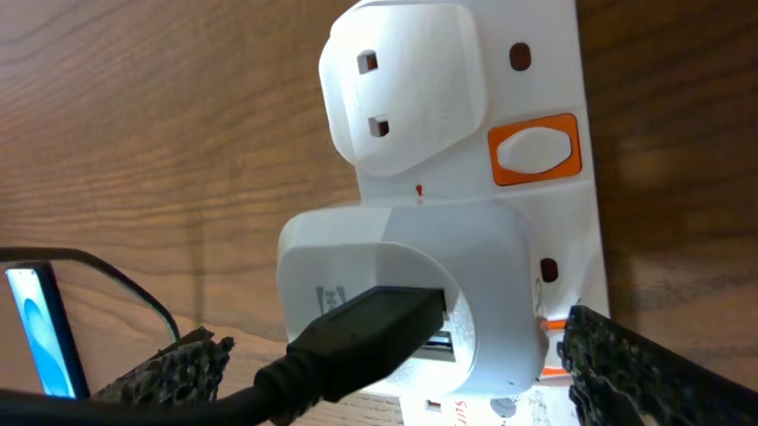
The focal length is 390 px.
How much should the hand move in the plane normal to the approach direction to point right at the white adapter @ <451, 72>? Use inches. Use signs: + is right and up. -> (0.8, 2.5)
Estimate how far from the lens the white adapter @ <451, 72> is. Use inches. -> 3.8
What distance along the pointing axis separates the jaws from the phone? Use inches. -> 7.3
Tell me whether the phone sits left of the fingers. -> yes
